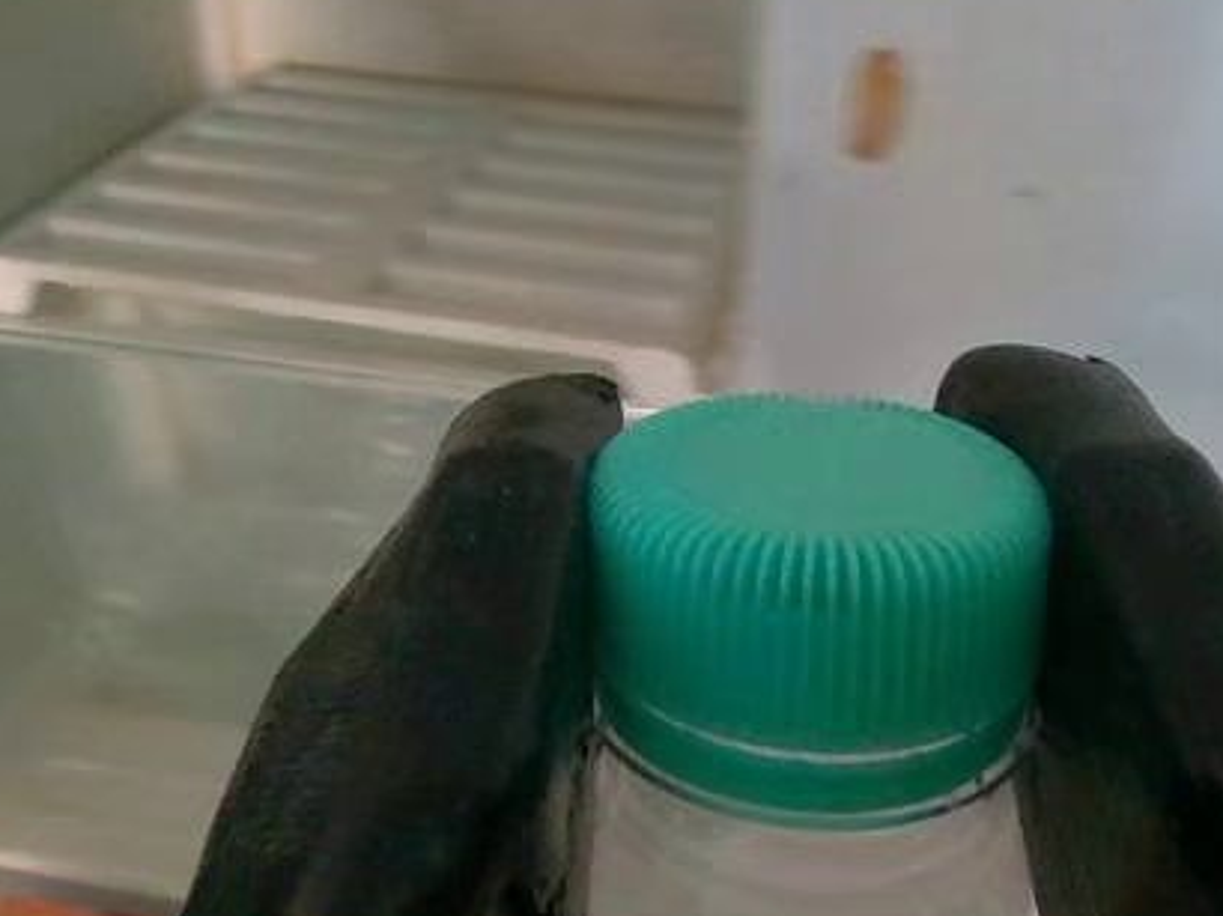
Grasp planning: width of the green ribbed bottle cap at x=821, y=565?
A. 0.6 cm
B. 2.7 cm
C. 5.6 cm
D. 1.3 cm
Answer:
B
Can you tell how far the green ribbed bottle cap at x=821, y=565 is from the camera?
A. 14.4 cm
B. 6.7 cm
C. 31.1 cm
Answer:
B
